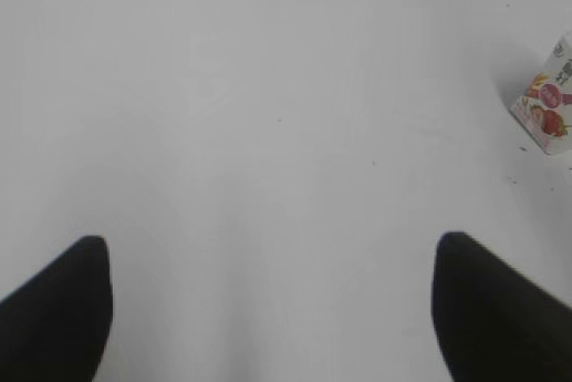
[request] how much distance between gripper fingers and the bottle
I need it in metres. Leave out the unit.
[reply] 0.367
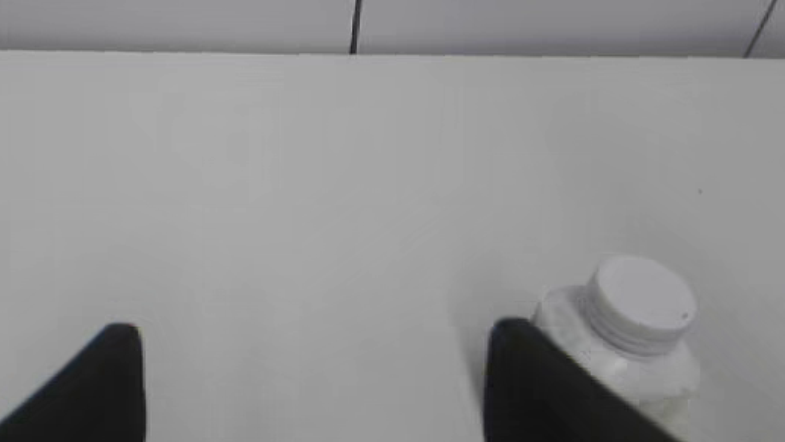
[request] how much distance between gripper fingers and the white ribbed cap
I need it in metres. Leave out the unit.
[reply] 0.190
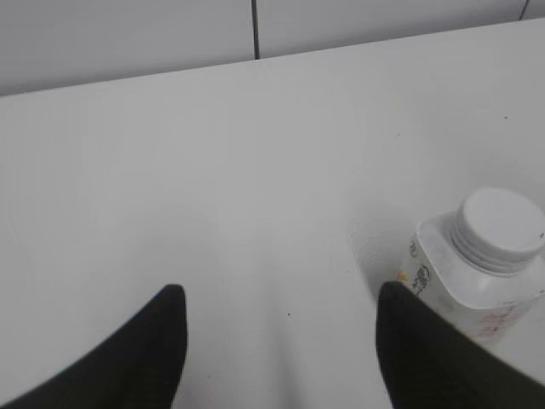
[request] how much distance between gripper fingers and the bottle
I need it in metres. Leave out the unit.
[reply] 0.111
